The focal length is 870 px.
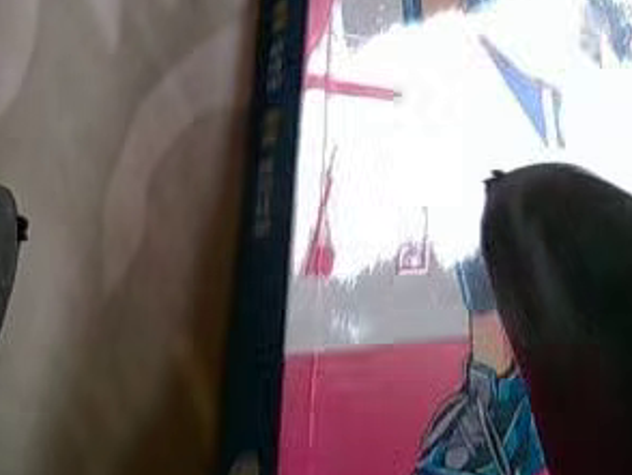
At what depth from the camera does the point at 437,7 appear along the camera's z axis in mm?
167

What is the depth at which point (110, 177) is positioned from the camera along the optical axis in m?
0.12

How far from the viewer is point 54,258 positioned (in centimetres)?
11.2

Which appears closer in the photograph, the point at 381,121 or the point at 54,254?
the point at 54,254

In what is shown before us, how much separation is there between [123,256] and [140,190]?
0.035ft

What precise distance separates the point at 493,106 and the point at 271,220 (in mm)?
64

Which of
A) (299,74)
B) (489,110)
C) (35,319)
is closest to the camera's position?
(35,319)

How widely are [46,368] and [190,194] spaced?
3.5 centimetres

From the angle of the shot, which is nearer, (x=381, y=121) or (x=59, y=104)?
(x=59, y=104)

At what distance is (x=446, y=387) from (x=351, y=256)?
27mm

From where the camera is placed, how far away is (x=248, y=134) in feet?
0.46

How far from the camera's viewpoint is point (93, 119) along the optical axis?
0.397 ft

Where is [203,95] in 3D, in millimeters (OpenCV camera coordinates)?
(-18, -22, 134)

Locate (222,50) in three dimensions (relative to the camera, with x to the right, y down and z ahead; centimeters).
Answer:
(-1.5, -3.0, 13.8)

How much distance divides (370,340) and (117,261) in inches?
1.59

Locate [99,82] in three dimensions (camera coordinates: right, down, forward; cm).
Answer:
(-3.2, -2.3, 12.3)

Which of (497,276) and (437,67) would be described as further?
(437,67)

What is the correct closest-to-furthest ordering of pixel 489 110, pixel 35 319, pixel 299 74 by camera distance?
pixel 35 319 < pixel 299 74 < pixel 489 110

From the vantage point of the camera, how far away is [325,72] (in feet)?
0.46

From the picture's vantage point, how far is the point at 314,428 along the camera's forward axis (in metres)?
0.12

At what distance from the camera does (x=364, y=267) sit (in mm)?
137

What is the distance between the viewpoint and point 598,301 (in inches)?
3.21
